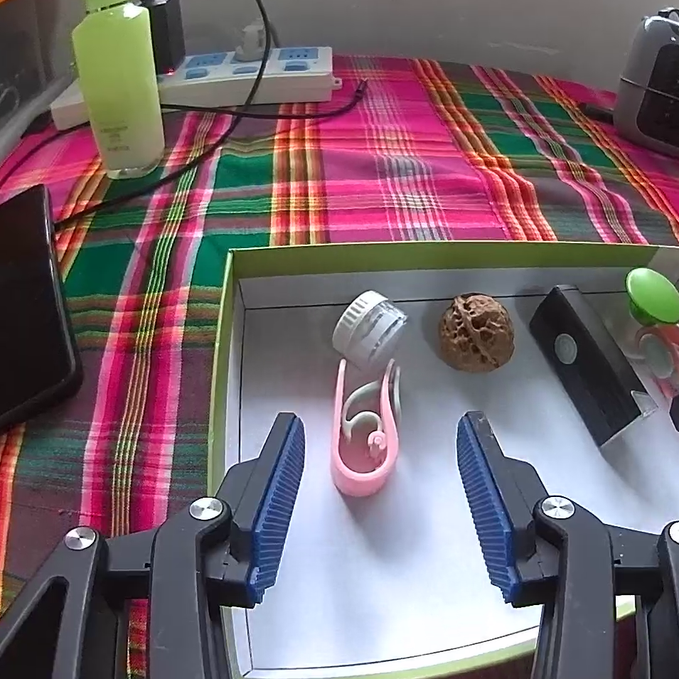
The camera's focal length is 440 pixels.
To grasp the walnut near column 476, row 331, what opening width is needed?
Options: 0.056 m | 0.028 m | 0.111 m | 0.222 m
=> 0.028 m
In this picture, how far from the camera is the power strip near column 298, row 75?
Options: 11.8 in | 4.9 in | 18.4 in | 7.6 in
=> 11.8 in
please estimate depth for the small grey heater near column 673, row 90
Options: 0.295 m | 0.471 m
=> 0.295 m
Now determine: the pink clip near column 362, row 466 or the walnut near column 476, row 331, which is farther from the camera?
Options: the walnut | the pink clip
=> the walnut
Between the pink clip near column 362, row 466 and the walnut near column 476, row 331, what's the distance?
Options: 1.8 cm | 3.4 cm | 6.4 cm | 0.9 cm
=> 6.4 cm
